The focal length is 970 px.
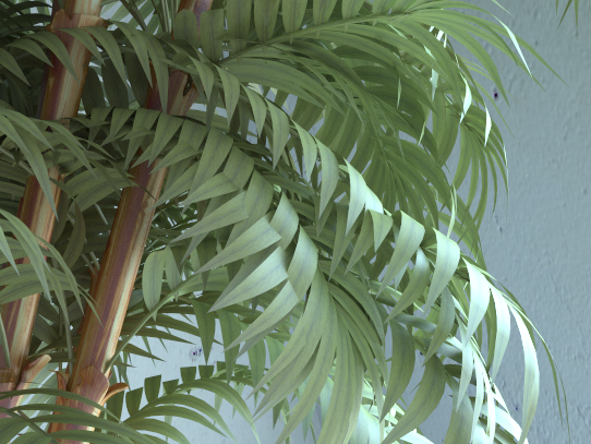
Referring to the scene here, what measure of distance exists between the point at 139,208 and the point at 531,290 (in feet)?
3.97

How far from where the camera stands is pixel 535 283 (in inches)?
69.5

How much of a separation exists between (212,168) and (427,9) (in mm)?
187

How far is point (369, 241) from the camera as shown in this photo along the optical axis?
22.1 inches

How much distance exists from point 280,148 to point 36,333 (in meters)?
0.28

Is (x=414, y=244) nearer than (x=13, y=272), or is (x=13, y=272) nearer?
(x=414, y=244)

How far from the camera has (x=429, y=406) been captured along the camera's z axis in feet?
1.78

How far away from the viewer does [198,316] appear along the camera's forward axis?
682mm

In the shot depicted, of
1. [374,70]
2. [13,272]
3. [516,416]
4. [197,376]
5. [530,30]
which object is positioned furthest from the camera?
[197,376]

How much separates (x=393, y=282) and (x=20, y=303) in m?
1.43

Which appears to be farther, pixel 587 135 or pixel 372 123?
pixel 587 135

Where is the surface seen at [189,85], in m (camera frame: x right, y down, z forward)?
(-0.08, -0.10, 0.75)

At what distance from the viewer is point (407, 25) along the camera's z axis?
0.69 m

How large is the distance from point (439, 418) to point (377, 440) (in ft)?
4.99

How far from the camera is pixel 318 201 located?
587 mm

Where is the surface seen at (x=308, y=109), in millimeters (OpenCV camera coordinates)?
(11, -94, 822)

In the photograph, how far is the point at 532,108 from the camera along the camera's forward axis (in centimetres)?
163

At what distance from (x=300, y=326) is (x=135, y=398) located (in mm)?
347

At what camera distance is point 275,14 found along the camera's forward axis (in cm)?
69

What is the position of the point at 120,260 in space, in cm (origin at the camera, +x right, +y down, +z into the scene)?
(-13, 3, 70)

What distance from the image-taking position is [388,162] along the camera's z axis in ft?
2.83

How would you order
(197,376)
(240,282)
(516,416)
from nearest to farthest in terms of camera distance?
(240,282) < (516,416) < (197,376)

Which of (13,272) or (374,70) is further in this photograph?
(374,70)
